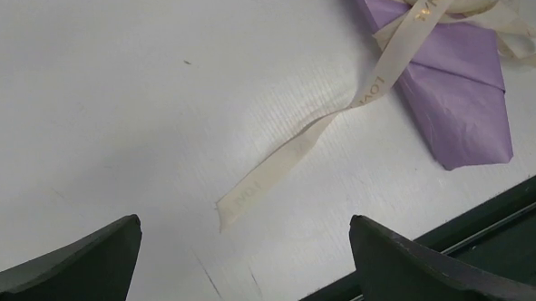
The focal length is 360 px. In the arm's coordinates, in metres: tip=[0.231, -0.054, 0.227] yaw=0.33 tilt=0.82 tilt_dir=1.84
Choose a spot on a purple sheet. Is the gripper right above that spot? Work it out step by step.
Purple sheet: pixel (452, 82)
Spot straight below the gripper: (234, 186)
Gap right in the picture: about 0.199 m
Gap up in the picture: about 0.097 m
Picture right, in the arm's axes = (cos(yaw), sin(yaw)) = (cos(0.33), sin(0.33)) = (0.946, 0.324)
Picture up, in the arm's axes = (-sin(yaw), cos(yaw)) = (-0.324, 0.946)
Move = gap right * picture right + gap up * picture up = 0.199 * (0.946, 0.324) + 0.097 * (-0.324, 0.946) = (0.157, 0.156) m
Goal = tip + move = (0.231, -0.054) + (0.157, 0.156) = (0.388, 0.102) m
Distance to move = sqrt(0.157^2 + 0.156^2) = 0.221 m
Lined up (within 0.02 m)? 0.221 >= 0.02, so no
